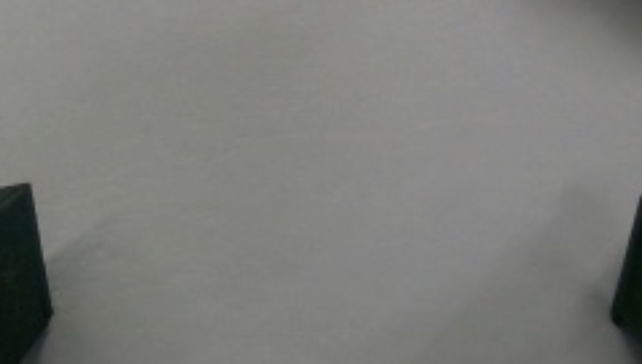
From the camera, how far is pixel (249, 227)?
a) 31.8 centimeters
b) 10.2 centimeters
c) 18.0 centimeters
b
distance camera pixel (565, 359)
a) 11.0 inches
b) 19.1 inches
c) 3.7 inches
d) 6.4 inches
c
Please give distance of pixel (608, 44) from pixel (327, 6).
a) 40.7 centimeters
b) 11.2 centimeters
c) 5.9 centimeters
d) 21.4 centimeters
c
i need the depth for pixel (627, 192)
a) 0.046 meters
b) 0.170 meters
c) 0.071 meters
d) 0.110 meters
d
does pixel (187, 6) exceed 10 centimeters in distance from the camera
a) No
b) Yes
b
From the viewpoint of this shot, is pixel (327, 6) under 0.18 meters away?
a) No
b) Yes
b
